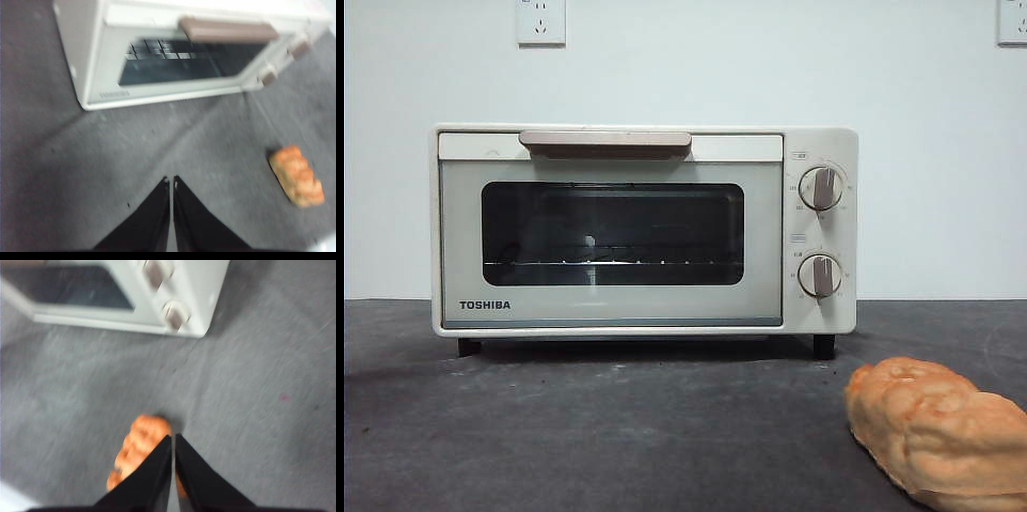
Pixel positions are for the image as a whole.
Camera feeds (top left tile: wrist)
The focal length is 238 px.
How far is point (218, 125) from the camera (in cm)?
44.9
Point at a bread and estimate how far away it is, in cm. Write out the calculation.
Location: (298, 176)
Endpoints: (282, 187), (312, 169)
Size in pixels = √((312 - 282)² + (187 - 169)²) = 35 px
Physical size ≈ 5.8 cm
Depth = focal length · physical size / size in pixels = 238 · 5.8 / 35 = 39.4 cm
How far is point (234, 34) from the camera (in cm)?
25.6
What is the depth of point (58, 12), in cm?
35.4
